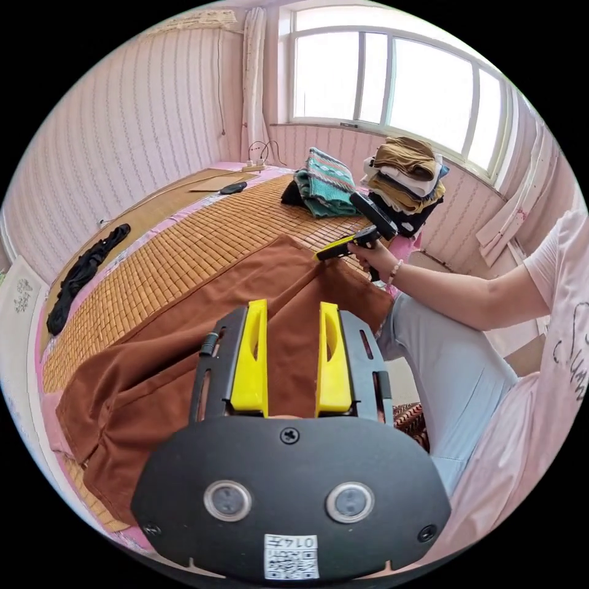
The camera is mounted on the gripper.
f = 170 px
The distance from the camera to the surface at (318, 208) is 66.6 centimetres.
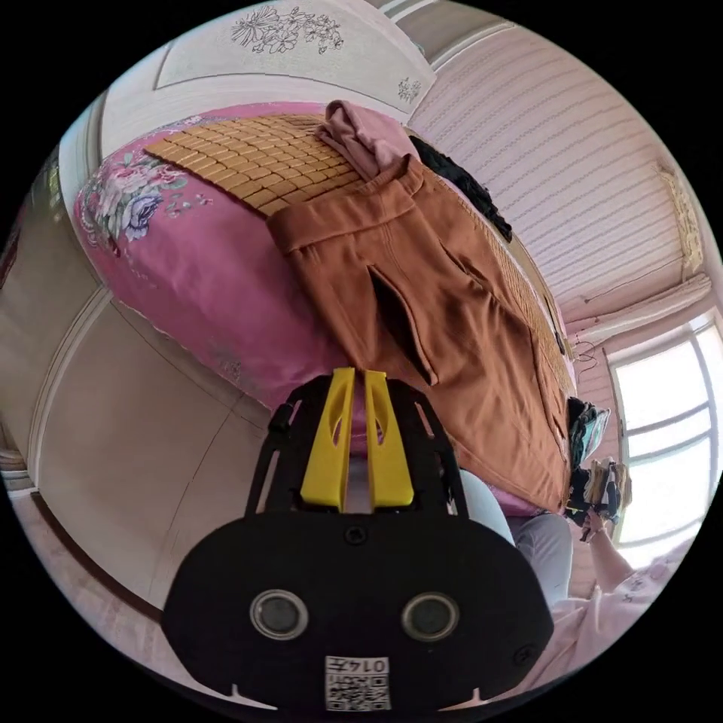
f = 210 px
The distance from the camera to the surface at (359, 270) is 19.9 centimetres.
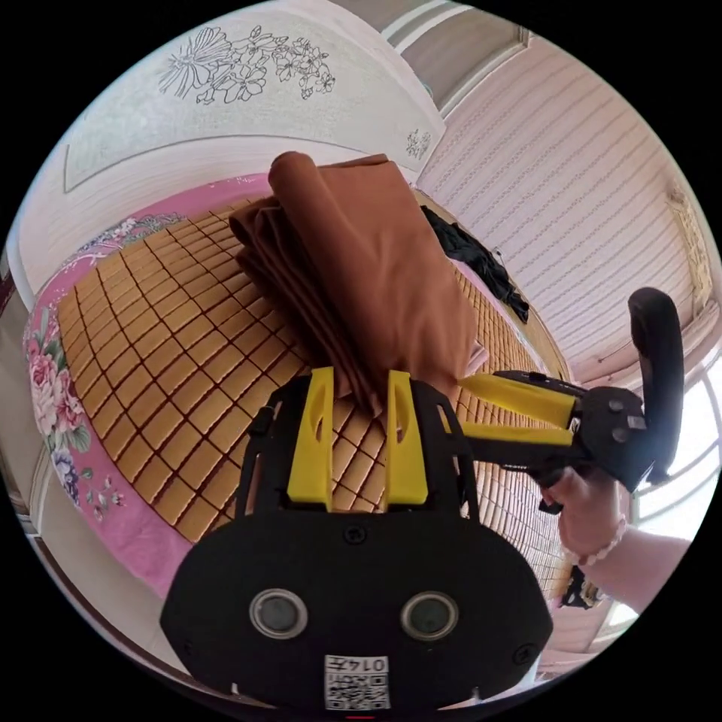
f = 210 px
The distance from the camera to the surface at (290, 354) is 22.2 centimetres.
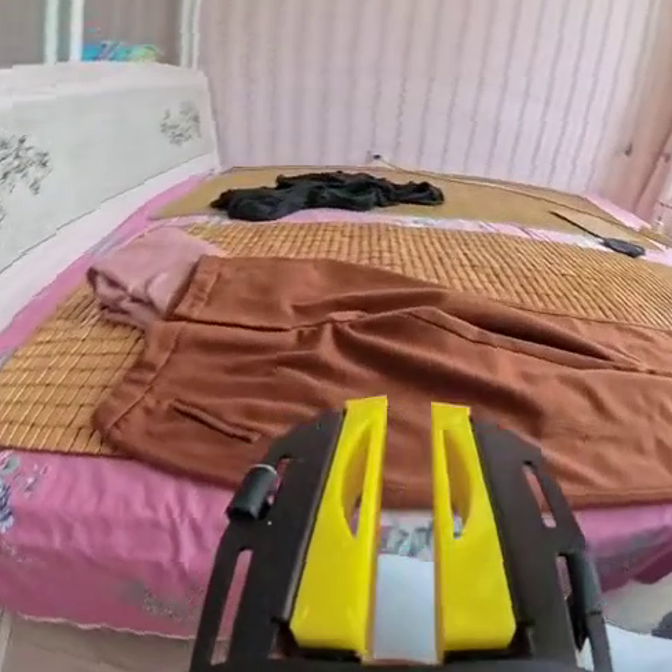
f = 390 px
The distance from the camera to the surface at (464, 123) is 199.2 centimetres.
